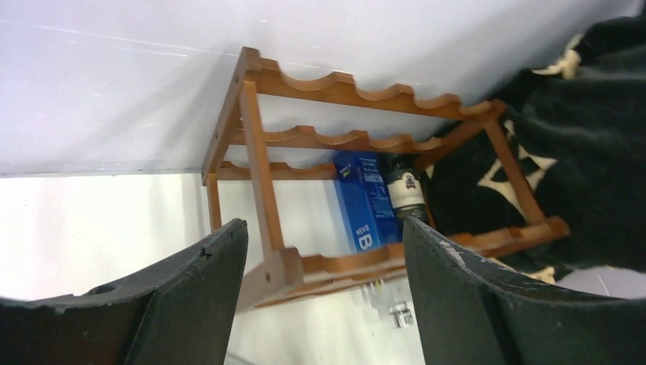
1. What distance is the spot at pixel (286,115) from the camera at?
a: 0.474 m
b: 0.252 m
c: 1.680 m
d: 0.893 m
a
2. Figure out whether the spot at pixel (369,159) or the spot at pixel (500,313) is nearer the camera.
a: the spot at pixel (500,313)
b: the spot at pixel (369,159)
a
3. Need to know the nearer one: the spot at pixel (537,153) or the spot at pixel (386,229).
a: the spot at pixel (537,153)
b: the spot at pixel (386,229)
a
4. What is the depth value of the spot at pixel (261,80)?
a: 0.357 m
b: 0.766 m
a
